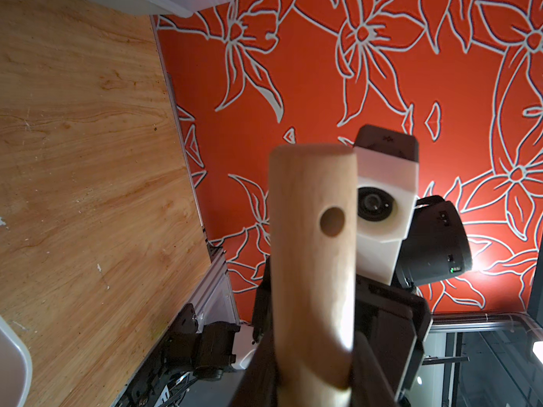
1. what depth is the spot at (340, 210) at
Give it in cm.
approximately 6.1 centimeters
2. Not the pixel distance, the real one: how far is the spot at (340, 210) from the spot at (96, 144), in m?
approximately 0.476 meters
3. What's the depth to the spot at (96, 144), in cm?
approximately 43.8 centimeters
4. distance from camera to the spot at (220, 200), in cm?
approximately 78.0 centimeters
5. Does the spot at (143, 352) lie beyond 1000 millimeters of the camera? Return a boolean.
false
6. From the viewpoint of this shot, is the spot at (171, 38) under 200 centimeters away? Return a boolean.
true
